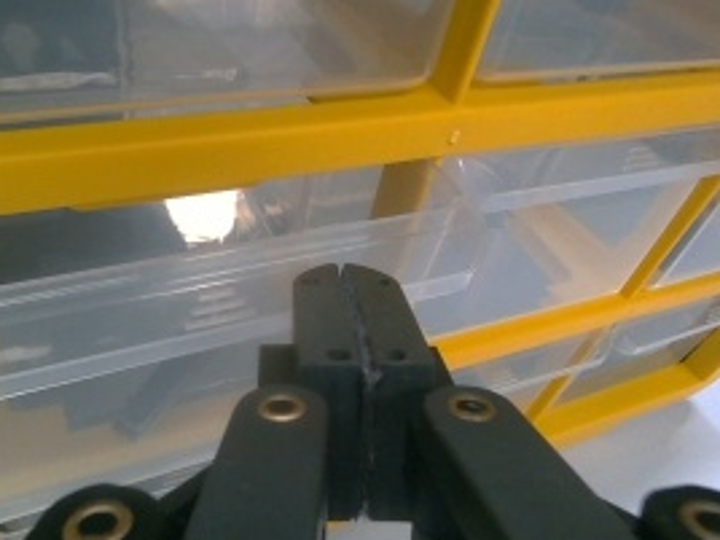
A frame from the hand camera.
[request] Which one is closer up, the spot at pixel column 339, row 323 or the spot at pixel column 691, row 138?
[reply] The spot at pixel column 339, row 323.
[request] Quick one: the spot at pixel column 621, row 498 or the spot at pixel column 656, row 138, which is farther out from the camera?
[reply] The spot at pixel column 621, row 498.
[request] the camera and the spot at pixel column 646, row 283 more than 7 inches apart?
[reply] Yes.
